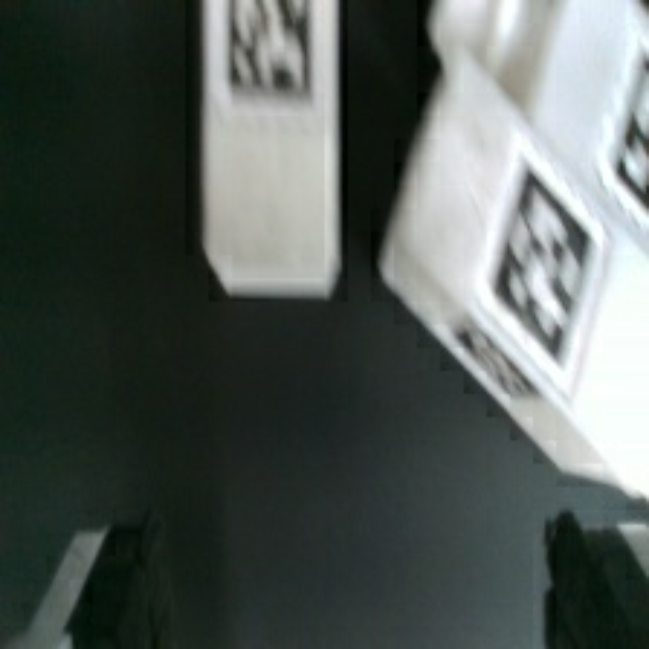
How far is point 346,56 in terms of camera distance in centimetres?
13.8

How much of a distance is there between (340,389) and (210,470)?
0.039 meters

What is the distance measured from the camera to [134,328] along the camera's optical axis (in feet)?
0.425

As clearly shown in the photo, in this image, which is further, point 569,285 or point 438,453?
point 438,453

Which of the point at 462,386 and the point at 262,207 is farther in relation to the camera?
the point at 462,386

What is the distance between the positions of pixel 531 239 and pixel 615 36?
0.038 meters

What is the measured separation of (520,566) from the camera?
0.135 metres

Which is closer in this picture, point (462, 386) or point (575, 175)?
point (575, 175)

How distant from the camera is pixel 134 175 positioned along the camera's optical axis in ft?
0.432

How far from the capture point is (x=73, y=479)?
126 millimetres

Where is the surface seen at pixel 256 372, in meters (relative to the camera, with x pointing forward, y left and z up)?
(0.132, 0.021, -0.009)

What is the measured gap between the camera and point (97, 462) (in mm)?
127

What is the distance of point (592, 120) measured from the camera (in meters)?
0.114

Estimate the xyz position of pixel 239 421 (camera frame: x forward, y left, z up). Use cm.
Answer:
(13.1, 2.6, -1.6)

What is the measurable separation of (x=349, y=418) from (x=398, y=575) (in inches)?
1.14

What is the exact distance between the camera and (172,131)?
0.133 m

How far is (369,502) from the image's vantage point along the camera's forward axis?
133 mm

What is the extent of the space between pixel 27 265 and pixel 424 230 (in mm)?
109

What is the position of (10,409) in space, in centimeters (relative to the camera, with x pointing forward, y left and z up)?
(12.6, 8.7, -1.4)

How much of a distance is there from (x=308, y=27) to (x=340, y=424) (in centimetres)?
6.2

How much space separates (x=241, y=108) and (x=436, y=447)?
0.252ft
